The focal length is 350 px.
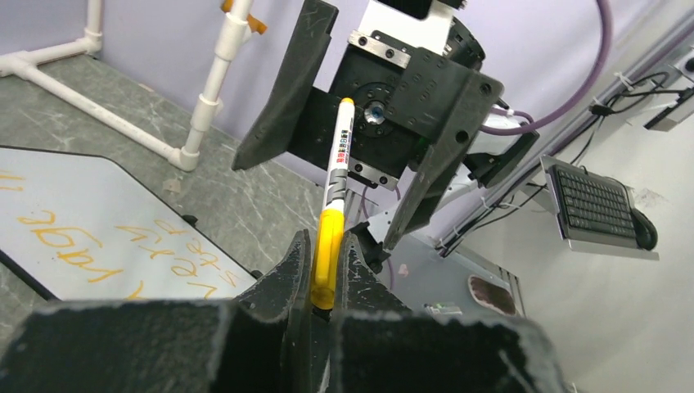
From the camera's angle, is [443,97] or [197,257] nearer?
[443,97]

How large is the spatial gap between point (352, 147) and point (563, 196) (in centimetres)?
55.0

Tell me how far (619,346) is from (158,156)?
1.348m

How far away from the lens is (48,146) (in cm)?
60.3

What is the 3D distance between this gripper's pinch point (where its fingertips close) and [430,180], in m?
0.073

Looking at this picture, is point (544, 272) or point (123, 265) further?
point (544, 272)

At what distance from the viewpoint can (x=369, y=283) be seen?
9.0 centimetres

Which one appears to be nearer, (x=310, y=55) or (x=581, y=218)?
(x=310, y=55)

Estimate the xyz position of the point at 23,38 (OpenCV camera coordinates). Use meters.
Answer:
(-0.617, -0.305, 0.669)

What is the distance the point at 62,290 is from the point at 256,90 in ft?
2.014

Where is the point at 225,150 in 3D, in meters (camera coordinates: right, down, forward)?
(-0.278, -0.112, 0.814)

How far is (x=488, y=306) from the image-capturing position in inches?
34.68

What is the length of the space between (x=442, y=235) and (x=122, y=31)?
36.61 inches

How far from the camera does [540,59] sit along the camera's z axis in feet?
2.271

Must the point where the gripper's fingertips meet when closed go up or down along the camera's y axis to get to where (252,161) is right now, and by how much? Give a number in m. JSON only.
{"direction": "up", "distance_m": 0.038}

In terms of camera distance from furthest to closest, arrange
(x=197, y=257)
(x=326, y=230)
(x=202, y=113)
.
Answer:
(x=202, y=113), (x=197, y=257), (x=326, y=230)

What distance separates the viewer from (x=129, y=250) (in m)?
0.428

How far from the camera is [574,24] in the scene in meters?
0.651

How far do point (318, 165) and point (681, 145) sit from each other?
89.4cm

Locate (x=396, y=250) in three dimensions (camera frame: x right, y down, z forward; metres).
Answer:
(0.123, 0.127, 0.860)

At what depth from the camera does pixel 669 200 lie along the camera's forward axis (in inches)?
32.28

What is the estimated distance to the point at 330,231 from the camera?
0.465ft

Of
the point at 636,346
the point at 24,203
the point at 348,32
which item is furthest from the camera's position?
the point at 636,346

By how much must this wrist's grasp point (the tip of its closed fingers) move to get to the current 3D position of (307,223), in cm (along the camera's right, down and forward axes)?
(-8.0, 3.7, 63.5)

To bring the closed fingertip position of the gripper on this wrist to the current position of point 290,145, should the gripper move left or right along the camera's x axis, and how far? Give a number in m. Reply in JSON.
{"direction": "left", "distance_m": 0.034}

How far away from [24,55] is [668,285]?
156.6 cm

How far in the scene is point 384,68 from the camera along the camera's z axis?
244 millimetres
